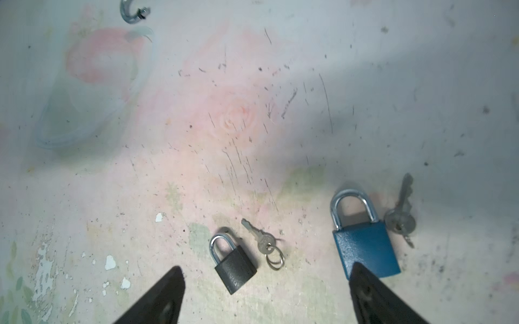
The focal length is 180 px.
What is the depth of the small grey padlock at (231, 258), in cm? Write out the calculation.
Real span ≈ 3.3 cm
Edges: (215, 269), (243, 250)
Span in the image = √((243 - 215)² + (269 - 250)²) = 34 px
Depth = focal length · real span / span in the image = 180 · 3.3 / 34 = 17.5 cm
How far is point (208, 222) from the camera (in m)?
0.194
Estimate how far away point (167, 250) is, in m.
0.209
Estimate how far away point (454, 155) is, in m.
0.133
